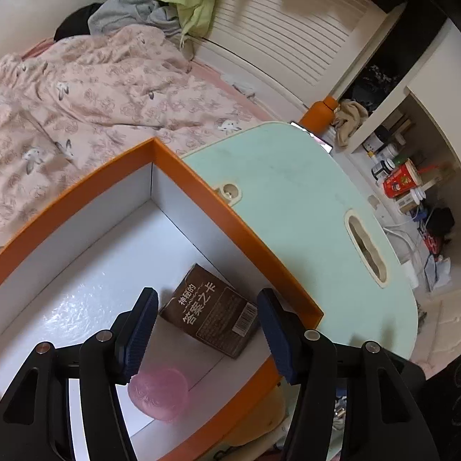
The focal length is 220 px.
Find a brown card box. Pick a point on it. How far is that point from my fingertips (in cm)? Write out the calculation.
Where the fingertips would meet: at (205, 294), depth ≈ 13.1 cm
Brown card box: at (211, 312), depth ≈ 12.8 cm
Forward = object depth − fingertip depth = 12.8 − 13.1 = -0.3 cm
Right of the fingertips ≈ 0.3 cm
Down from the fingertips ≈ 1.1 cm
Straight-line distance = √(forward² + right² + down²) = √((-0.3)² + 0.3² + 1.1²) = 1.2 cm
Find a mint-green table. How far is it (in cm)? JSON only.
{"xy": [296, 198], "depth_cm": 20.0}
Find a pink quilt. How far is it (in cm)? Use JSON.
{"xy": [65, 106], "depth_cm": 39.2}
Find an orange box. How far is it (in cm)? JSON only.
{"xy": [207, 191], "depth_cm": 9.8}
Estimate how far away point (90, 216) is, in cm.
11.0
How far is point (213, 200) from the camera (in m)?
0.100
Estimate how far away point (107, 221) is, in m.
0.133
